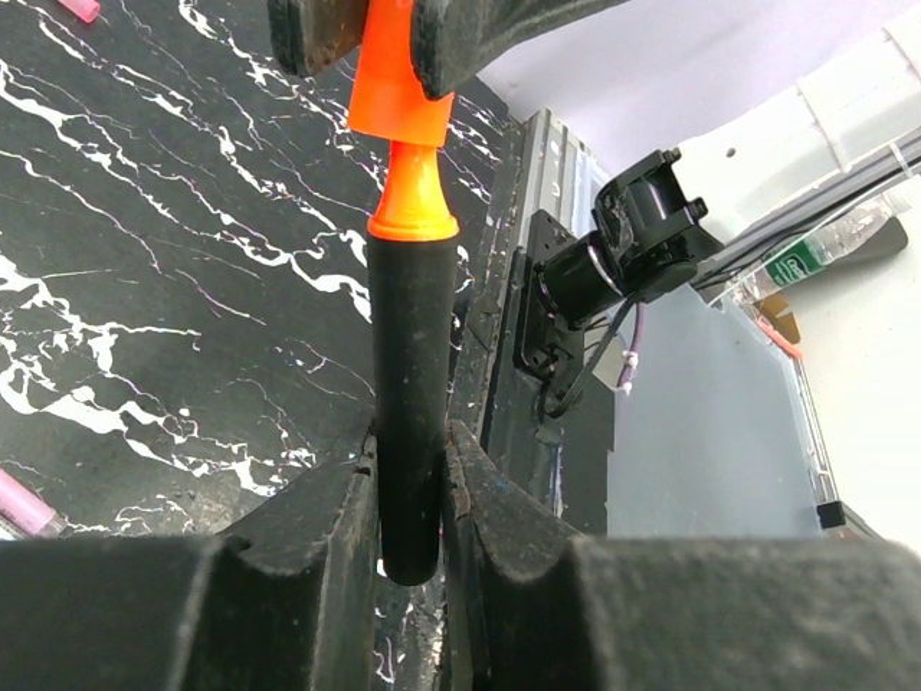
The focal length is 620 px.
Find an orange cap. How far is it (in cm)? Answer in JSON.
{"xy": [412, 219], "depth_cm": 10.1}
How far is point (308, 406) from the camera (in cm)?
33.5
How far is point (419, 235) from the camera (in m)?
0.101
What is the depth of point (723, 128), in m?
0.414
